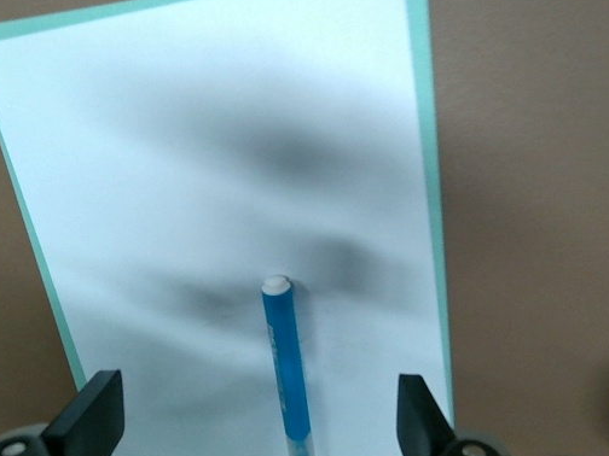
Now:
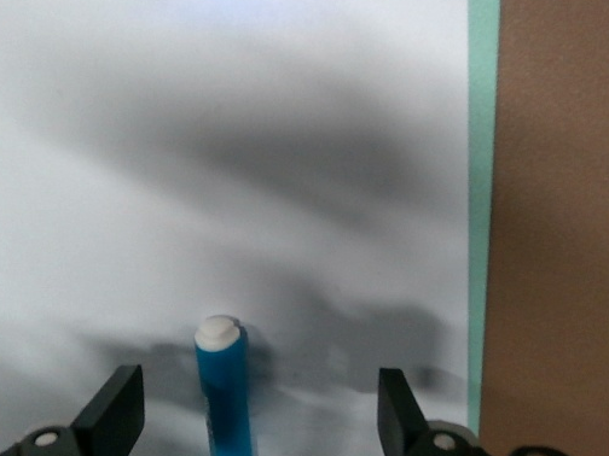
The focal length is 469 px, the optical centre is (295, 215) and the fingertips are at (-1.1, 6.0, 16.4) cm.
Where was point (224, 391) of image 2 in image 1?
[283, 323]
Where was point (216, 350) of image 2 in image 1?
[278, 295]
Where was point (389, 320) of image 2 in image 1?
[384, 268]
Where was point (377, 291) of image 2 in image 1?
[375, 249]
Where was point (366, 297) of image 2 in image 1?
[368, 254]
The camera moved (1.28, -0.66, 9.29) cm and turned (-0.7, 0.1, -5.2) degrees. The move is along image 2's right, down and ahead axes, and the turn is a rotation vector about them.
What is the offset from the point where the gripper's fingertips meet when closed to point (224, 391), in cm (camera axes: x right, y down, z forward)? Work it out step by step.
In image 1: (283, 323)
Lens distortion: small
Corrected for the turn = (283, 323) rotated by (0.7, -0.1, 5.2) degrees = (273, 315)
Shift in y = 315 − 391 = -76 px
Pixels from centre = 315 − 215 = 100 px
Depth = (focal length × move down − pixels from centre × move ahead) / shift = (469 × (-0.66) − 100 × 9.29) / (-76) = (-309.54 − 929) / (-76) = -1238.54 / (-76) = 16.3 cm
Right of the camera = (x − centre x) × depth / focal length = (224 − 295) × 16.3 / 469 = -2.5 cm
Down from the camera = (y − centre y) × depth / focal length = (391 − 215) × 16.3 / 469 = 6.1 cm
From the fingertips = (right, down, depth) − fingertips = (-2.5, 6.1, 16.3) − (-1.1, 6.0, 16.4) = (-1.4, 0.1, -0.1) cm
Between the fingers? yes
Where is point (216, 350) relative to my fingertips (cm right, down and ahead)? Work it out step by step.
In image 1: (278, 295)
Lens distortion: small
Corrected for the turn = (278, 295) rotated by (0.7, -0.1, 5.2) degrees = (270, 287)
Shift in y = 287 − 350 = -63 px
Pixels from centre = 287 − 215 = 72 px
Depth = (focal length × move down − pixels from centre × move ahead) / shift = (469 × (-0.66) − 72 × 9.29) / (-63) = (-309.54 − 668.88) / (-63) = -978.42 / (-63) = 15.5 cm
Right of the camera = (x − centre x) × depth / focal length = (216 − 295) × 15.5 / 469 = -2.6 cm
Down from the camera = (y − centre y) × depth / focal length = (350 − 215) × 15.5 / 469 = 4.5 cm
From the fingertips = (right, down, depth) − fingertips = (-2.6, 4.5, 15.5) − (-1.1, 6.0, 16.4) = (-1.5, -1.5, -0.9) cm
Between the fingers? maybe
